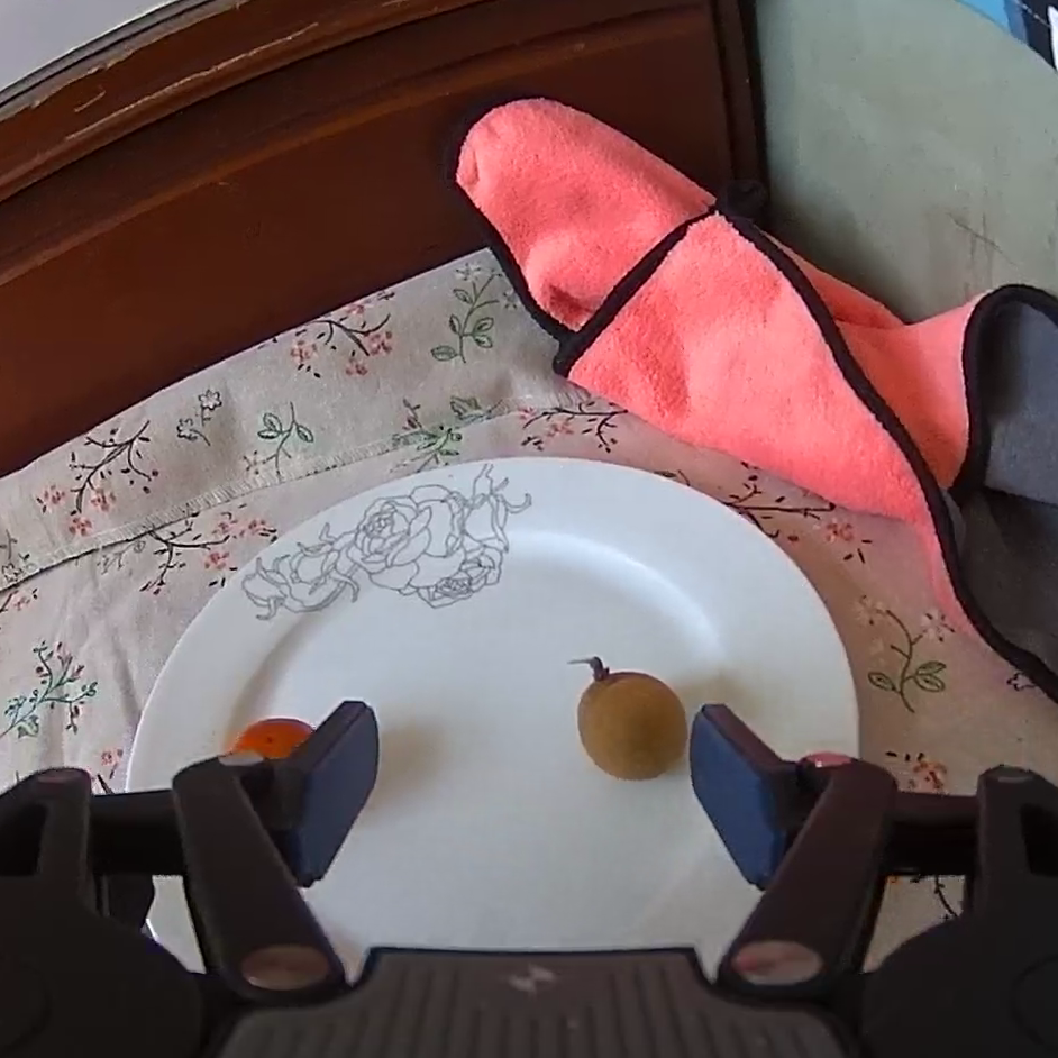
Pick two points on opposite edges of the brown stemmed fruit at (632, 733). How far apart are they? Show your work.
Real size ≈ 2.7 cm
Opposite edges: (631, 671), (633, 781)
Size in pixels = √((633 − 631)² + (781 − 671)²) = 110 px
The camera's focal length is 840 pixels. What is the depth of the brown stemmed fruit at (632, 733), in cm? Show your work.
Distance from the camera = focal length × real size ÷ size in pixels = 840 × 2.7 ÷ 110 = 20.6 cm
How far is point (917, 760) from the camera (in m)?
0.192
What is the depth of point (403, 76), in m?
0.283
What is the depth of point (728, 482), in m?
0.283
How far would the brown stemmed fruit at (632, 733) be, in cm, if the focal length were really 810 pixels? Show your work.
Distance from the camera = focal length × real size ÷ size in pixels = 810 × 2.7 ÷ 110 = 19.9 cm
